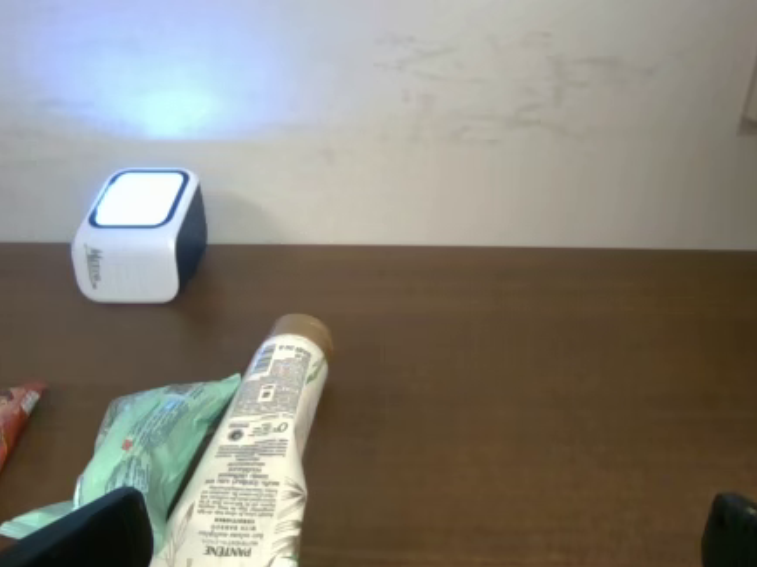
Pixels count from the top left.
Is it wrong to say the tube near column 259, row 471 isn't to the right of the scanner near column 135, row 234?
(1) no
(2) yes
(2)

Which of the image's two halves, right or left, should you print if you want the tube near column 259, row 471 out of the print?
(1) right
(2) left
(1)

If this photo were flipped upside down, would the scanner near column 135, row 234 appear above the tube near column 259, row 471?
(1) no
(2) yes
(1)

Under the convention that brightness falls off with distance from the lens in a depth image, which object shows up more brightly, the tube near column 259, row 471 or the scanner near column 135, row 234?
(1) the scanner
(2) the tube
(2)

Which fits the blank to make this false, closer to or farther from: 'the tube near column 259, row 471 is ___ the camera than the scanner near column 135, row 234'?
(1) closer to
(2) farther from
(2)

